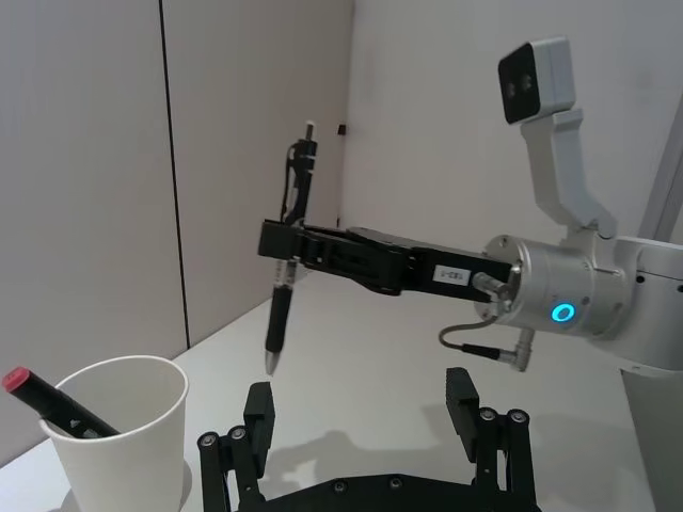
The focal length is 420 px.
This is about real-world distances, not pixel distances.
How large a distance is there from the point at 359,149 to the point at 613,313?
0.590 metres

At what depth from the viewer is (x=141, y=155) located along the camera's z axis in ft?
1.372

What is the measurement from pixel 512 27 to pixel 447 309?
0.463 m

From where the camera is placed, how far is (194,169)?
0.486m

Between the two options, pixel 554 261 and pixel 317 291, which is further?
pixel 317 291

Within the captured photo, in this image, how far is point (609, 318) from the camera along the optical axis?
26.3 centimetres

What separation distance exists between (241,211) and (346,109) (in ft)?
1.050

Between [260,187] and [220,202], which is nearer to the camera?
[220,202]

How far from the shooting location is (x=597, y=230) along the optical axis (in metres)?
0.263

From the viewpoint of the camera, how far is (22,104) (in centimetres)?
31.6

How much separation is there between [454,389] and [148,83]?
40.6 centimetres

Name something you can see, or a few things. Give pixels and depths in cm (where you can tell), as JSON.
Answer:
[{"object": "cup", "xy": [121, 449], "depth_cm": 25.1}, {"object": "pen", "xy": [280, 309]}]

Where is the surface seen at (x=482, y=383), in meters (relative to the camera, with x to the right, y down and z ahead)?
(0.179, 0.172, 0.538)

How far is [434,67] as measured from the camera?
689mm

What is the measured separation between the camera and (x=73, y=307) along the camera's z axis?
383 mm

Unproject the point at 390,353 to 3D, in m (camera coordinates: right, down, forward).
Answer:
(0.064, 0.144, 0.584)

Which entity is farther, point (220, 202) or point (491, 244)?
point (220, 202)

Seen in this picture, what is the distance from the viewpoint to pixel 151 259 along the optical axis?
453 millimetres
